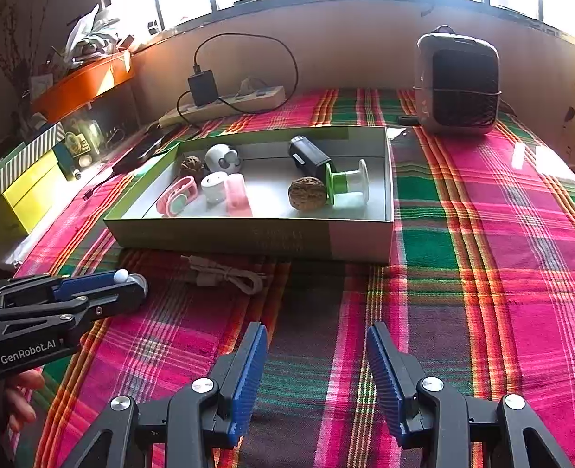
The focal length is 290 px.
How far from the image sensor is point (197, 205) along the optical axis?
0.267 metres

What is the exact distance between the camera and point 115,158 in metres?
0.479

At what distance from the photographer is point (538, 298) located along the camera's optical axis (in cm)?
12.8

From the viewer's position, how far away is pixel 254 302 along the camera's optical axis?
17.3 cm

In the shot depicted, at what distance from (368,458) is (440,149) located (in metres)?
0.305

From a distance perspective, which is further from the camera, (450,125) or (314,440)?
(450,125)

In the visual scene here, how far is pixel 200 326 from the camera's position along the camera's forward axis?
6.57 inches

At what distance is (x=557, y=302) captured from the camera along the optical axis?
0.120 meters

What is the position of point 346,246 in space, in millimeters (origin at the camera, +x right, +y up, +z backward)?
(36, -7, -173)

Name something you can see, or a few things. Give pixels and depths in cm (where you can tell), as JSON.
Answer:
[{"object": "coiled white cable", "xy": [224, 274]}, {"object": "shallow green-and-white box", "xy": [247, 235], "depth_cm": 18.7}]

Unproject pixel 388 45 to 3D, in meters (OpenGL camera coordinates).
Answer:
(0.183, 0.371, -0.441)

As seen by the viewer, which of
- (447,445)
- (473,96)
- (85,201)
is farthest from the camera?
(85,201)

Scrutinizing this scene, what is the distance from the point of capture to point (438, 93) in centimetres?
26.9

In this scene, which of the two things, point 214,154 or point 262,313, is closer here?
point 262,313

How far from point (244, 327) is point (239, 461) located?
0.078m

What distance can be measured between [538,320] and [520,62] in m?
0.576

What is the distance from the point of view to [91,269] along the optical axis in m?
0.234

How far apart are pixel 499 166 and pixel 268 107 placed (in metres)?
0.373
